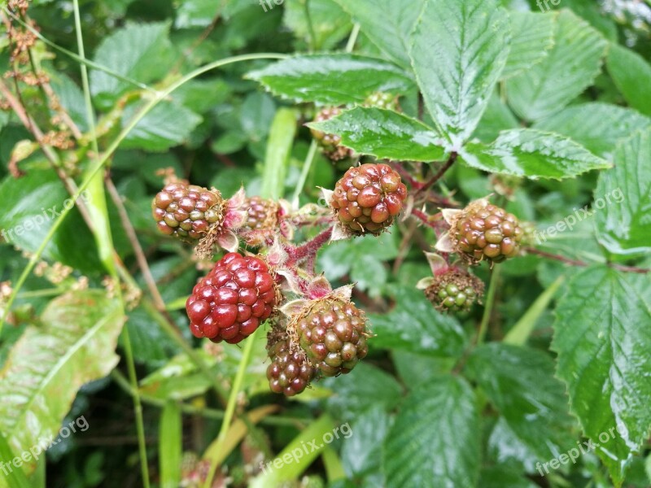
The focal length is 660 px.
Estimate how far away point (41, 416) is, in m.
0.18
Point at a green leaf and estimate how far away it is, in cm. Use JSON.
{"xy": [331, 78], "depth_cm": 16.8}
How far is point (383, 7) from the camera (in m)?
0.17
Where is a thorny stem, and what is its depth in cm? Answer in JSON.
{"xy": [308, 247], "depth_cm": 14.2}
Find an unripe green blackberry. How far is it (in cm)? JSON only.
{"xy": [333, 335], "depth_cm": 12.3}
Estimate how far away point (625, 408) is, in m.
0.15
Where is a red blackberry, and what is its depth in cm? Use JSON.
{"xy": [232, 299], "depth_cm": 12.5}
